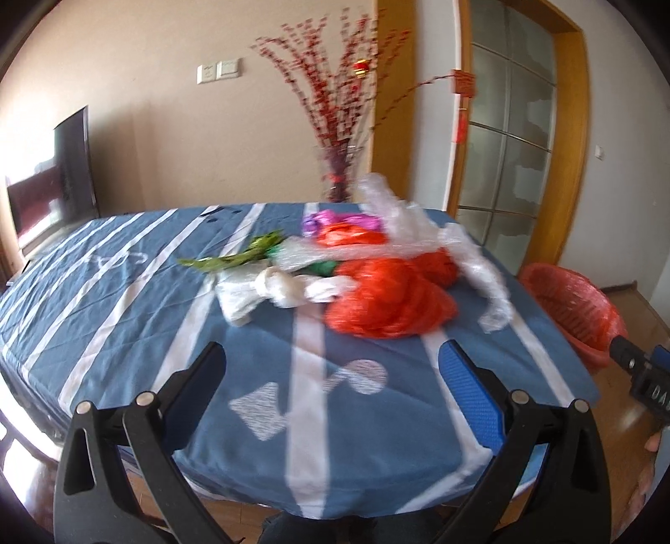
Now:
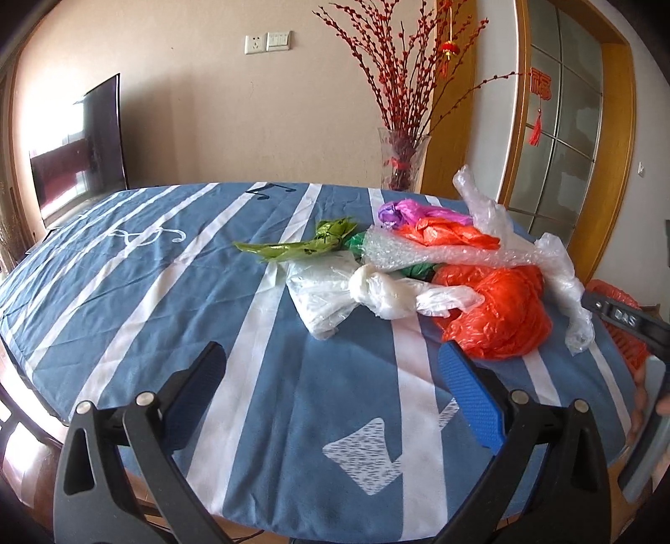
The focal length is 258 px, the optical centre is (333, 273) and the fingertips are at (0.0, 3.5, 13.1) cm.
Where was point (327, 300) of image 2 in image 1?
[241, 297]
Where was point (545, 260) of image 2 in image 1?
[449, 248]
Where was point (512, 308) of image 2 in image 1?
[385, 290]
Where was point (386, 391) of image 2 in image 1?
[281, 363]
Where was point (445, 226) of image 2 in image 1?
[344, 228]
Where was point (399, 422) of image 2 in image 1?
[289, 385]
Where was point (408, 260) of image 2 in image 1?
[305, 261]
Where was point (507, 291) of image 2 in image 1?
[380, 276]
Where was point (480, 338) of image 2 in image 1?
[350, 316]
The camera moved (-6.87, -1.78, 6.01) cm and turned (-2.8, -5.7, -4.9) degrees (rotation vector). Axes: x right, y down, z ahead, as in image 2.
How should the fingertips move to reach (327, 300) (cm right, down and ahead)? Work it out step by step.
Match in image 1: (241, 297)
Lens distortion: too large to triangulate
Estimated depth ≈ 21.4 cm
Right of the camera = (x - centre x) * depth / focal length = (327 - 333) * 21.4 / 258 = -0.5 cm
Down from the camera = (y - centre y) * depth / focal length = (300 - 273) * 21.4 / 258 = 2.2 cm
From the fingertips = (right, down, depth) - fingertips = (-0.5, 2.2, 21.4) - (0.0, 3.5, 13.1) = (-0.5, -1.3, 8.3) cm
Between the fingers? no
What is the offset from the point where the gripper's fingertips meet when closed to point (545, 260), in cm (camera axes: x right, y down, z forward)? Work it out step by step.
Match in image 1: (449, 248)
Lens distortion: too large to triangulate
Estimated depth ≈ 22.4 cm
Right of the camera ≈ 24.7 cm
Down from the camera ≈ -1.5 cm
From the fingertips = (right, down, depth) - fingertips = (24.7, -1.5, 22.4) - (0.0, 3.5, 13.1) = (24.7, -5.0, 9.3) cm
Between the fingers? no
